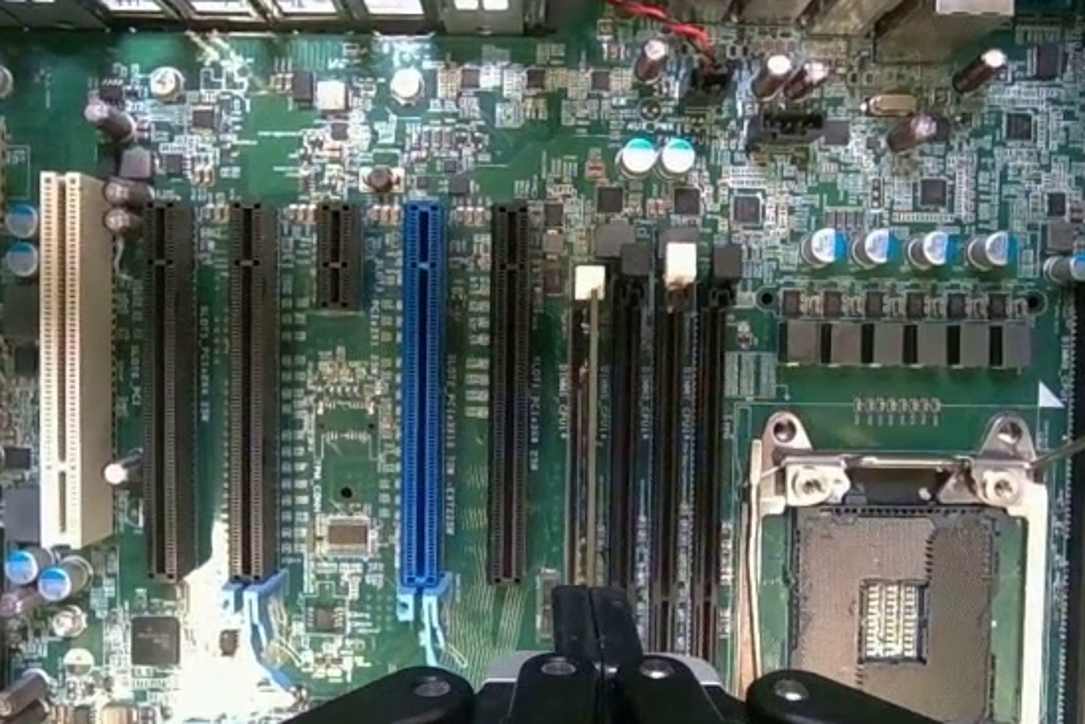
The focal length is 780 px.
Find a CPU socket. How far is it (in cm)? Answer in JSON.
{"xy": [889, 584], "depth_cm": 19.1}
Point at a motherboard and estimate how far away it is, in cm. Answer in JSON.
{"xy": [354, 183], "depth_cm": 19.1}
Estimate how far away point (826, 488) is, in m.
0.19
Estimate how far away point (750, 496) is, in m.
0.19
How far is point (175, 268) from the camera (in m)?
0.18
